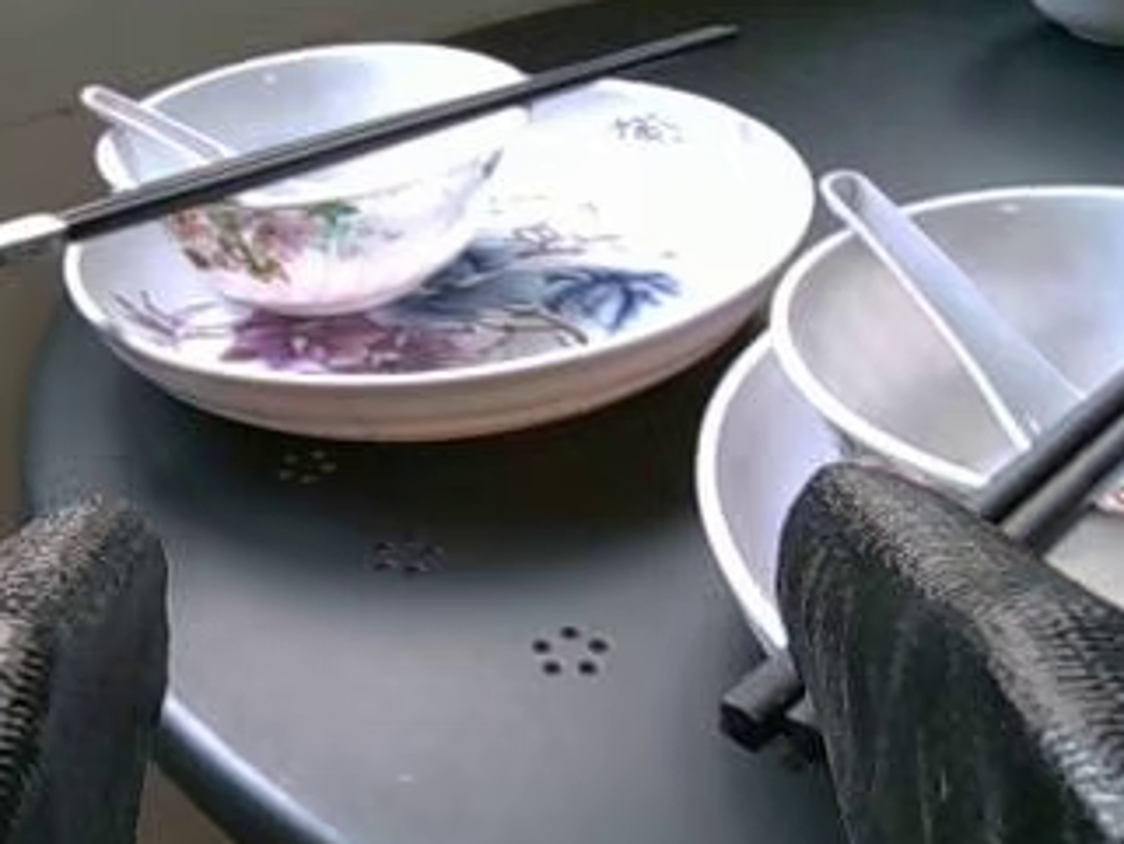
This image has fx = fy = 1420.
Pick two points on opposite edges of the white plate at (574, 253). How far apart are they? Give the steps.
Physical size ≈ 19.2 cm
Edges: (155, 383), (810, 180)
Size in pixels = √((810 − 155)² + (383 − 180)²) = 686 px
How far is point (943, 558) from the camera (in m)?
0.08
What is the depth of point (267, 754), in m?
0.28
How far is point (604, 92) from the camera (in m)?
0.48
